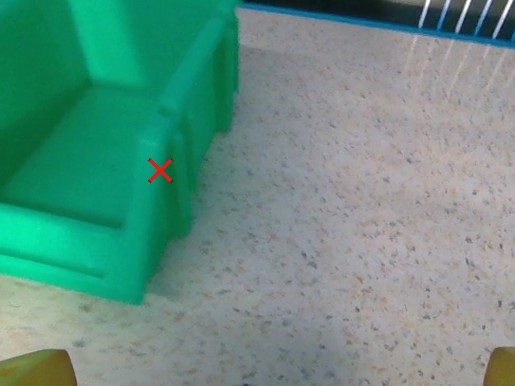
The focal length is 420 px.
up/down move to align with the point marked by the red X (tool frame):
up 0.019 meters
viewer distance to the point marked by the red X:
0.156 meters
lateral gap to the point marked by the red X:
left 0.044 meters
